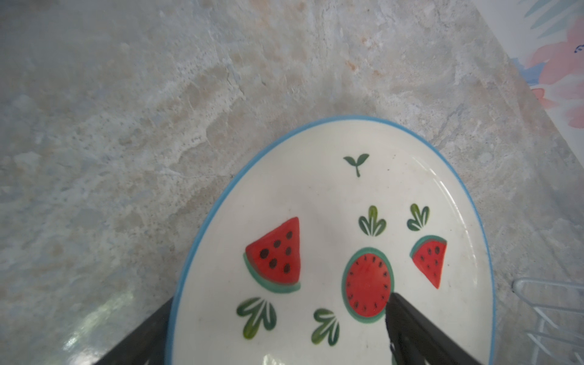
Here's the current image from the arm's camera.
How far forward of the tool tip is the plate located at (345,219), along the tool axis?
About 40 mm
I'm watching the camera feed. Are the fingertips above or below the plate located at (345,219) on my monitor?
Below
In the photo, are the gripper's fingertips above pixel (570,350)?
Yes
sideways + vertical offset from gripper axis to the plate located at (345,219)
37 mm right; 16 mm up
